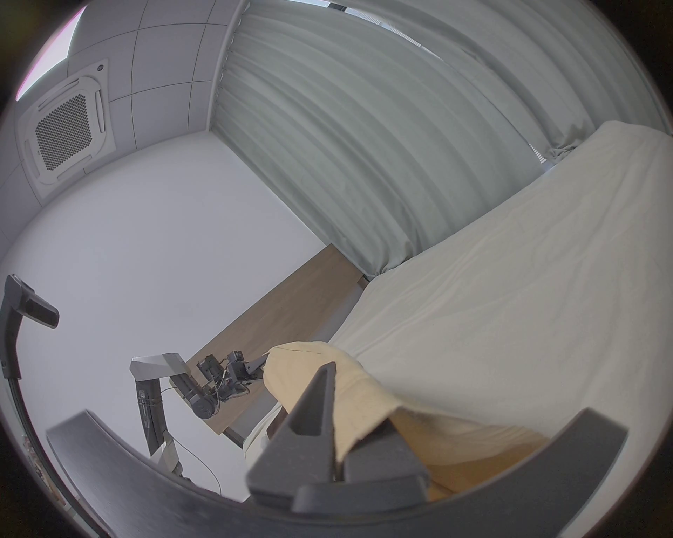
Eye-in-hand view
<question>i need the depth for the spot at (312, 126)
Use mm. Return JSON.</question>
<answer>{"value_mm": 1039}</answer>
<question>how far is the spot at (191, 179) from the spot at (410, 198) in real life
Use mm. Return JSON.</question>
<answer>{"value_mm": 1773}</answer>
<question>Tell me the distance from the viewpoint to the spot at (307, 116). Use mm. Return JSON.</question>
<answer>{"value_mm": 1018}</answer>
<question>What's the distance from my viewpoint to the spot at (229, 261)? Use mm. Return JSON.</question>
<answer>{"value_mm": 1149}</answer>
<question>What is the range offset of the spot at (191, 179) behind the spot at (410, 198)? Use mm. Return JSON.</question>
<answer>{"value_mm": 212}</answer>
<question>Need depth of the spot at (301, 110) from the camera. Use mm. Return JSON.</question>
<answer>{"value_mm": 1010}</answer>
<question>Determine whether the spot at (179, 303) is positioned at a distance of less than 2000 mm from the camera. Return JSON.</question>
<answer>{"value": true}</answer>
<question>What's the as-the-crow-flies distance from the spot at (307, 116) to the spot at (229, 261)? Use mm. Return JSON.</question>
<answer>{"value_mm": 1142}</answer>
